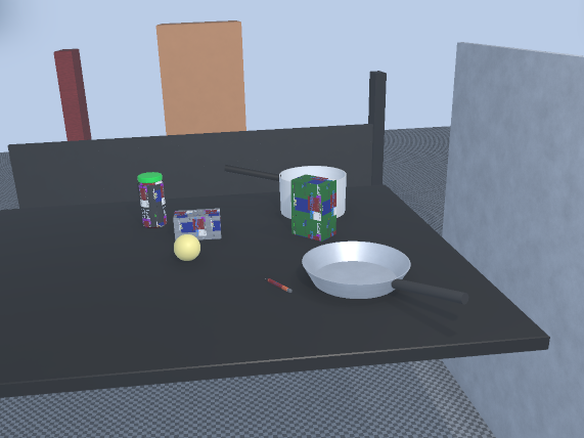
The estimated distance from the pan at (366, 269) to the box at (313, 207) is 0.8 ft.
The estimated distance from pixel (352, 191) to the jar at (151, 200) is 2.2 ft.
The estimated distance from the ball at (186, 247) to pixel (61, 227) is 1.7 ft.
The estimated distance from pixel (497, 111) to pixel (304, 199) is 2.0 ft.
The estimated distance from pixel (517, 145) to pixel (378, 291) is 2.1 ft.
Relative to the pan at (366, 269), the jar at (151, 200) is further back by 0.9 ft.
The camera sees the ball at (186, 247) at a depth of 4.6 ft.
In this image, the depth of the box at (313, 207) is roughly 5.0 ft.
